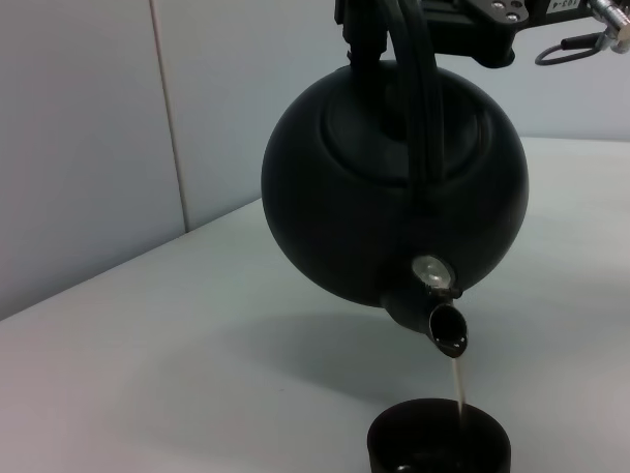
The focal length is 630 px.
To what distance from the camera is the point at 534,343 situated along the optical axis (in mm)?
342

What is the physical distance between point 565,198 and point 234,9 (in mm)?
333

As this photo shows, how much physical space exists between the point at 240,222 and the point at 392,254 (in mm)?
350

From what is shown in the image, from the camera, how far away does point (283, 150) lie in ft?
0.829

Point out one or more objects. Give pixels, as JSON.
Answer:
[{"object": "handle", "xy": [407, 83]}]

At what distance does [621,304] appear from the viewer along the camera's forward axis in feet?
1.223

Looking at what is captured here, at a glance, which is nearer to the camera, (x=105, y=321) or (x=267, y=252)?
(x=105, y=321)

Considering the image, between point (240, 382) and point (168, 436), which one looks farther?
point (240, 382)

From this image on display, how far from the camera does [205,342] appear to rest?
37.1 cm

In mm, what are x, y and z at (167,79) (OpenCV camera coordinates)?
(-119, -127, 510)

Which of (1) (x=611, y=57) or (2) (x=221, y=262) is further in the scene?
(1) (x=611, y=57)

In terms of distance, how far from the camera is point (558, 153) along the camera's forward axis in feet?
2.272

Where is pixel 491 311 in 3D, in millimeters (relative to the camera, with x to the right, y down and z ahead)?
(105, 44, 379)

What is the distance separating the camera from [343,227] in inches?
9.33

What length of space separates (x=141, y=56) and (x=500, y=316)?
32.5 centimetres

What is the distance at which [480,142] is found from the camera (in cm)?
23.7

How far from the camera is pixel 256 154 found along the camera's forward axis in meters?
0.616

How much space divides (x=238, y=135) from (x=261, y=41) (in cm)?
9.0
